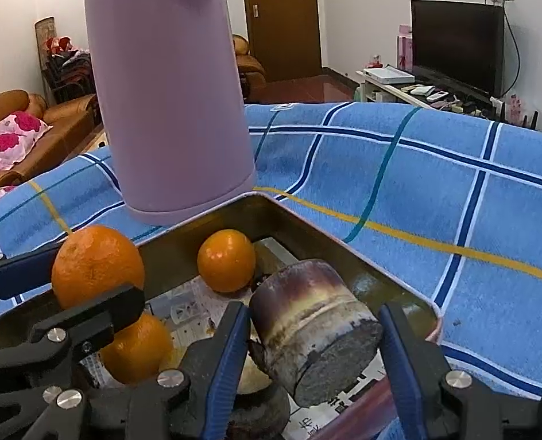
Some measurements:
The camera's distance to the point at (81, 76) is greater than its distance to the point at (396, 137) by 2927 millimetres.
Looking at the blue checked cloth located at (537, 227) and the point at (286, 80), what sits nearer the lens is the blue checked cloth located at (537, 227).
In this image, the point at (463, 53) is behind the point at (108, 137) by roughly 1130 millimetres.
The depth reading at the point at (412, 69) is 1908 millimetres.
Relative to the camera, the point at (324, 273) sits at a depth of 113 millimetres.
